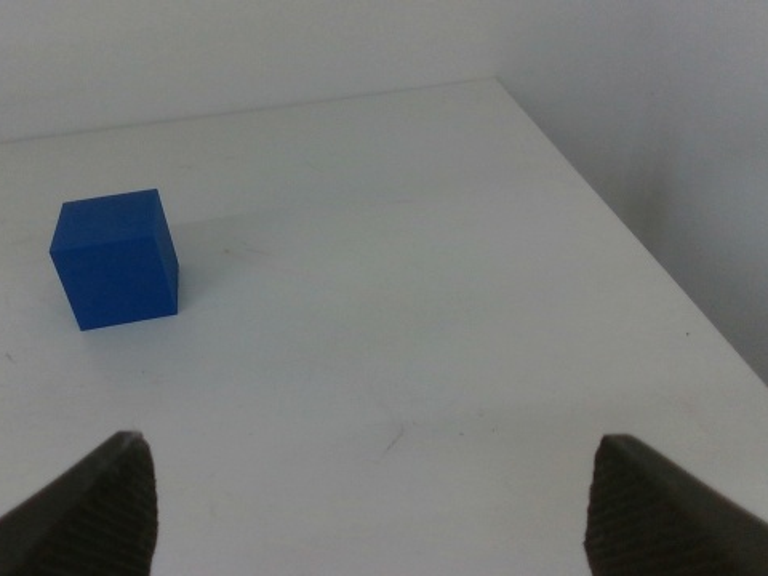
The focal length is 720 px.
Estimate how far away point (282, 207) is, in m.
0.48
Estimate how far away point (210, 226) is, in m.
0.47
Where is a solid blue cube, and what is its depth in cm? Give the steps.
Location: (114, 260)
Endpoints: (103, 197), (125, 322)
Apparent size = √((125 − 103)² + (322 − 197)²) = 127 px
Actual size ≈ 6.9 cm
Distance = focal length × actual size / apparent size = 720 × 6.9 / 127 = 39.1 cm
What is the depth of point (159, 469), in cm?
30.3
